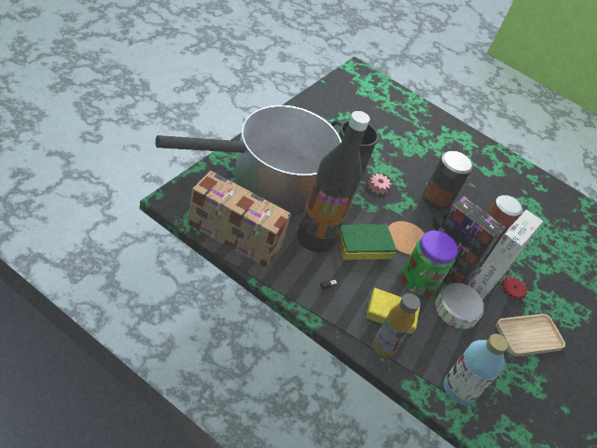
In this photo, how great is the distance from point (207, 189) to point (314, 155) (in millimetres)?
317

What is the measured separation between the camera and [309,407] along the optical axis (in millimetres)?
1744

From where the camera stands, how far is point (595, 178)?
2.715 m

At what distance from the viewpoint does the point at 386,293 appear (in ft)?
3.899

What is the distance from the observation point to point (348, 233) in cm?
126.6

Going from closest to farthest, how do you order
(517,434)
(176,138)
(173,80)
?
(517,434) < (176,138) < (173,80)

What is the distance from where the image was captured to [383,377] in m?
1.107

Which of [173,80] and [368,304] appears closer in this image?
[368,304]

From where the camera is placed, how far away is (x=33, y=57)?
2435 millimetres

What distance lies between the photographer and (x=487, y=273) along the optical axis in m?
1.228

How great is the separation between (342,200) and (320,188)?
0.044m

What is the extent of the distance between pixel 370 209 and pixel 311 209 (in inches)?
8.52

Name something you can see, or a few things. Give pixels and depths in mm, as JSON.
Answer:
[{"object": "bottle", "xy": [333, 189], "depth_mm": 1132}, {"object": "tray", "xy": [530, 334], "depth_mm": 1233}]

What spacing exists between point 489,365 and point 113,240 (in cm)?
127.4

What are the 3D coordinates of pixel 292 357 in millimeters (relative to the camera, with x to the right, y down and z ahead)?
(-17, 369, 1835)

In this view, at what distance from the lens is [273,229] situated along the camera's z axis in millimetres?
1139

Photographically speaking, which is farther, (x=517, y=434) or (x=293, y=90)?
(x=293, y=90)

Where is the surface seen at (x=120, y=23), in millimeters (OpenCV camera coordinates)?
(-724, -816, 2696)
